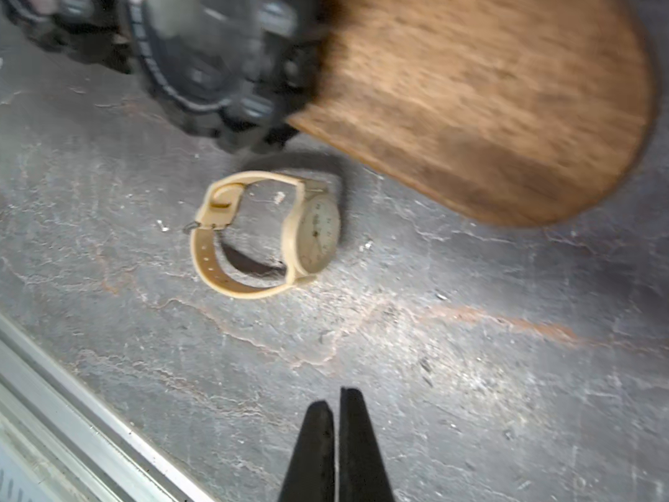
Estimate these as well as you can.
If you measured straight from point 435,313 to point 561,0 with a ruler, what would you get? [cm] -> It comes to 12.6 cm.
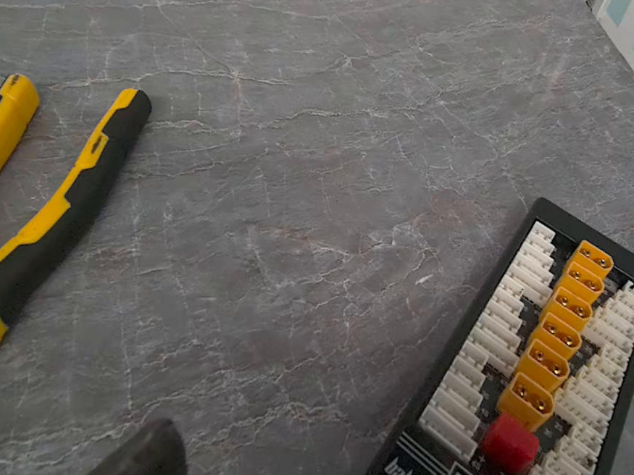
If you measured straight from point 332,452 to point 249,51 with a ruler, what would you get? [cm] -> It comes to 22.5 cm.
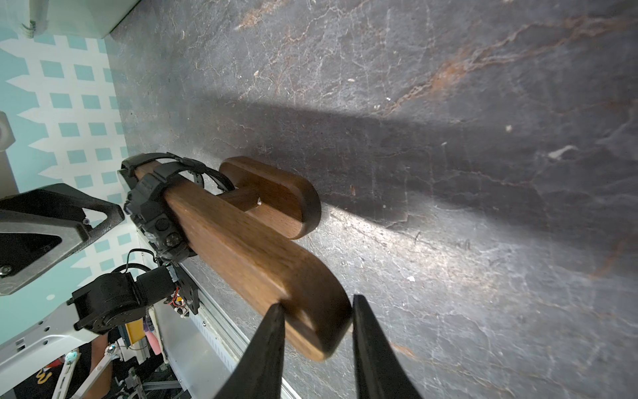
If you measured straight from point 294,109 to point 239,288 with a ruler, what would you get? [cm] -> It comes to 12.8 cm.
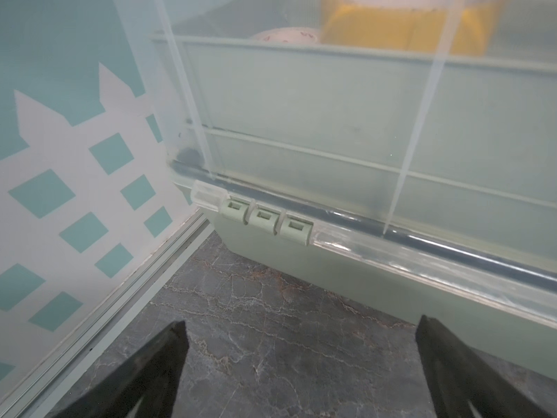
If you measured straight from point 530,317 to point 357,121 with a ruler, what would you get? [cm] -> It comes to 9.6 cm.
